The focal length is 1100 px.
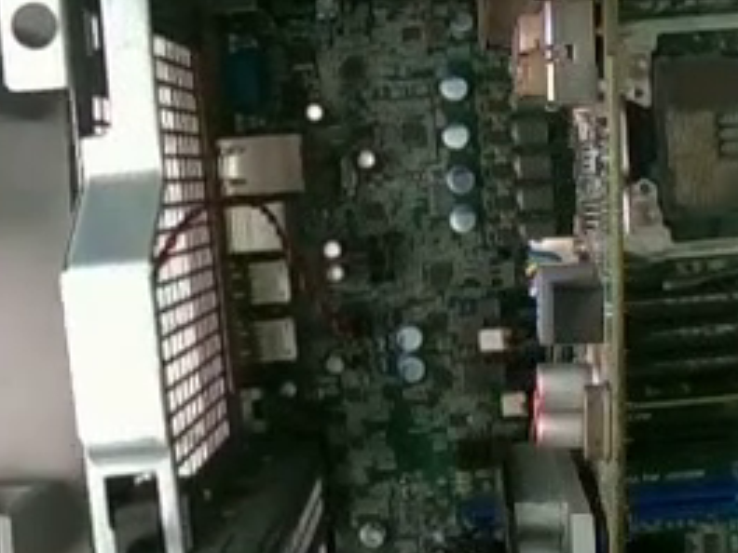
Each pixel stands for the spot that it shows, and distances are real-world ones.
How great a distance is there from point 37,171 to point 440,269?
0.452 ft

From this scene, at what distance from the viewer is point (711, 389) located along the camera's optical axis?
342mm

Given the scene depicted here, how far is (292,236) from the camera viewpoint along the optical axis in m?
0.335

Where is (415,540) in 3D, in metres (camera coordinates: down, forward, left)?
(0.086, 0.361, -0.016)

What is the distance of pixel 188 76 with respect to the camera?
30.9 cm

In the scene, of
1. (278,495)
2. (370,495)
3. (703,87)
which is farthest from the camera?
(370,495)

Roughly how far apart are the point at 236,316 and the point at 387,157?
6.8 centimetres

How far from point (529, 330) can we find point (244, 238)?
3.59 inches

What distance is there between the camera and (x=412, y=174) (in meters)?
0.348

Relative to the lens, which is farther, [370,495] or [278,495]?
[370,495]

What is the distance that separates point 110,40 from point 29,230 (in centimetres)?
17.3

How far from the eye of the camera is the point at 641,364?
34.4cm

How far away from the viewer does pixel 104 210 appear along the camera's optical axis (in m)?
0.216

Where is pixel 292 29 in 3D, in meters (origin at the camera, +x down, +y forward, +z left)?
(-0.078, 0.348, 0.023)

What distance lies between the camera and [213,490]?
0.973 feet

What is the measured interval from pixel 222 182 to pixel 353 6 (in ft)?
0.234

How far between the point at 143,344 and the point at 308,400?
15.3 centimetres

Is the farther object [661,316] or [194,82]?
[661,316]

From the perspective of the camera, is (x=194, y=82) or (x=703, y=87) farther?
(x=703, y=87)

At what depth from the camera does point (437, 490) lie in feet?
1.178

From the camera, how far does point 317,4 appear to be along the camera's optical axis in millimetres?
345

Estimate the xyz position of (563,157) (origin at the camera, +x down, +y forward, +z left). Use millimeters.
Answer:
(-37, 342, -61)

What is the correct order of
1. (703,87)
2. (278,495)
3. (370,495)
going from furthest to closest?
(370,495)
(703,87)
(278,495)
